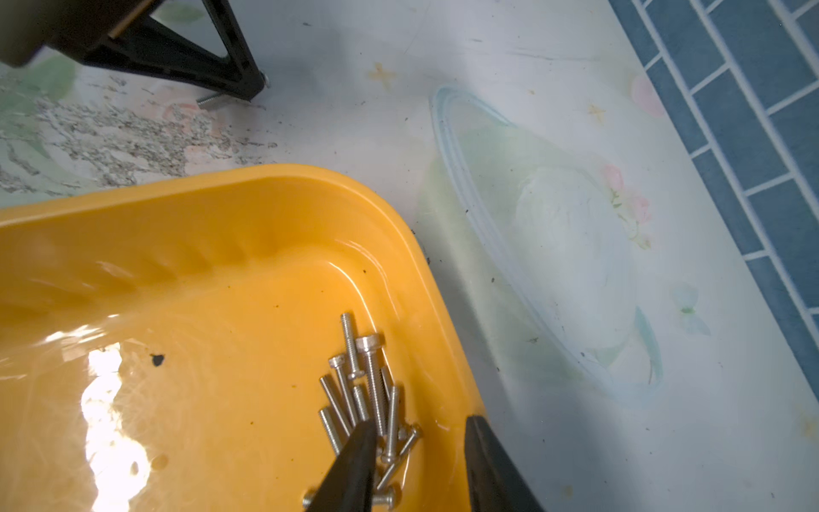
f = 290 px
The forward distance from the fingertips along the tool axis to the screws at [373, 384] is 0.050 m.
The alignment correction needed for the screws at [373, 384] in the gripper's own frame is 0.022 m left and 0.036 m down.
